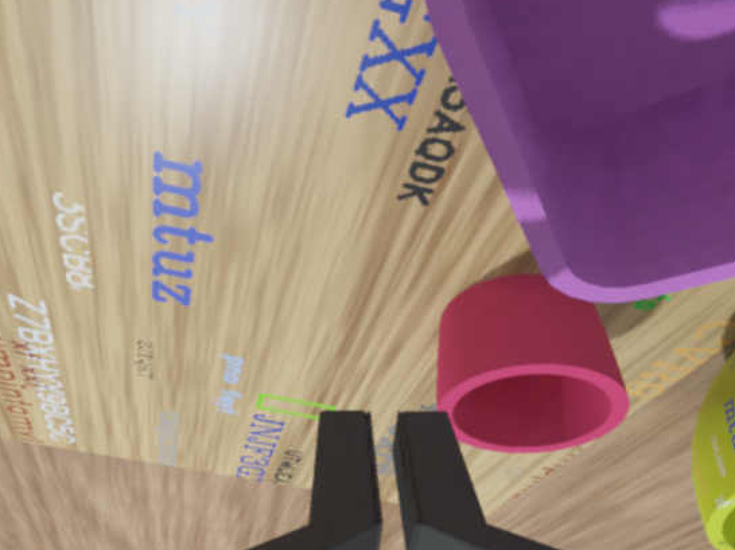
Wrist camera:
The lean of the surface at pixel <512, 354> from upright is 2 degrees.
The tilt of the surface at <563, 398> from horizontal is 86 degrees.
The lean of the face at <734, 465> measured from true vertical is 1 degree.
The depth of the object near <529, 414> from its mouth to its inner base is 3 cm.
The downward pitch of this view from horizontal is 41 degrees.
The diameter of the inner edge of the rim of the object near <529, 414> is 5 cm.
